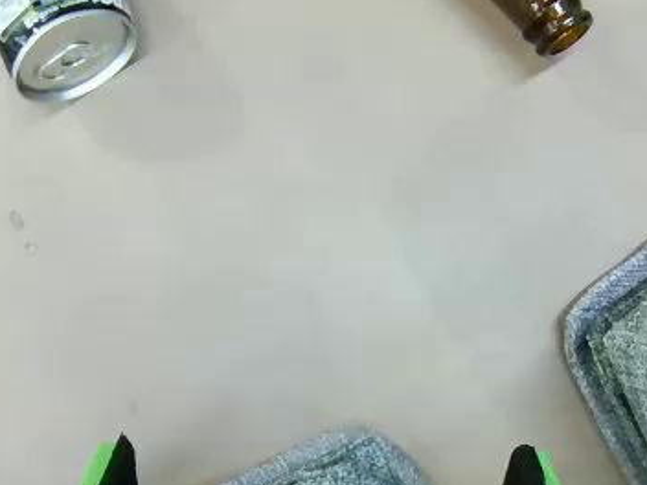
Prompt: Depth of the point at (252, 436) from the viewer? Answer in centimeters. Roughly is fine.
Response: Somewhere near 24 centimeters.

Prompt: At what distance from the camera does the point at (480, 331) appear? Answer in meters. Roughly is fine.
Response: 0.24 meters.

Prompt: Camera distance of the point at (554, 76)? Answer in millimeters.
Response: Roughly 251 millimeters.

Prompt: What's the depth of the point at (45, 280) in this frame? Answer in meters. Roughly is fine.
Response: Estimated at 0.25 meters.

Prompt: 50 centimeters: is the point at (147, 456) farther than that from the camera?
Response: No

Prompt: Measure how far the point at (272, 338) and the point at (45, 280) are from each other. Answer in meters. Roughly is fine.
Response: Best guess: 0.10 meters.

